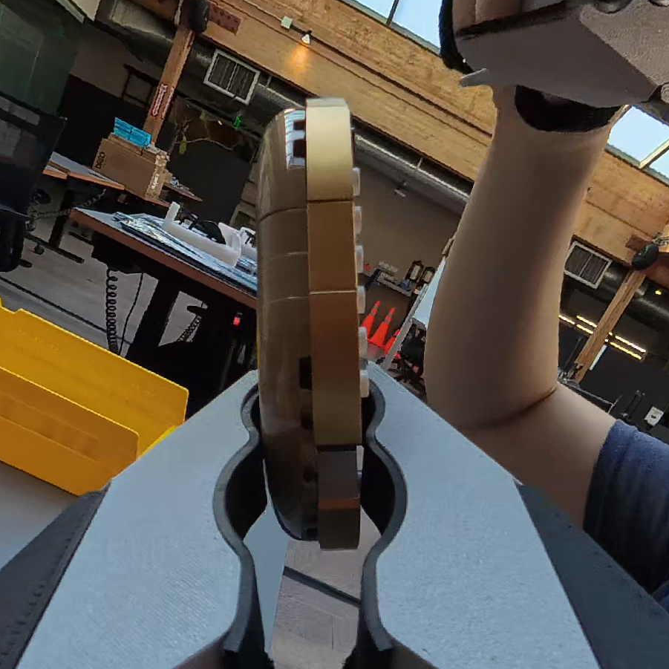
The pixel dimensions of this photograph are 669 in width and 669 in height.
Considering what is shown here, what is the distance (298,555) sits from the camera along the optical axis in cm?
219.3

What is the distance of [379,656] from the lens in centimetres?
6.6

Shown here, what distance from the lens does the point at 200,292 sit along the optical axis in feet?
6.302

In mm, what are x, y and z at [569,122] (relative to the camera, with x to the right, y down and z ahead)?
(90, -78, 248)

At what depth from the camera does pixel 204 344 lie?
2514 millimetres

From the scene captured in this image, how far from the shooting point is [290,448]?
0.103 meters

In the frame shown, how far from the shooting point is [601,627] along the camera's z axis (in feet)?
0.224

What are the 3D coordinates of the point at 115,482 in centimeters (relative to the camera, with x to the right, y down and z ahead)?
(-3.5, 2.4, 9.3)

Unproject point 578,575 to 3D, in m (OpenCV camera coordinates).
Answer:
(0.033, 0.032, 0.076)

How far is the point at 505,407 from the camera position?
15.47 inches

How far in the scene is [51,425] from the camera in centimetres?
60.7

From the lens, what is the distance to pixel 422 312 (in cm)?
382.7
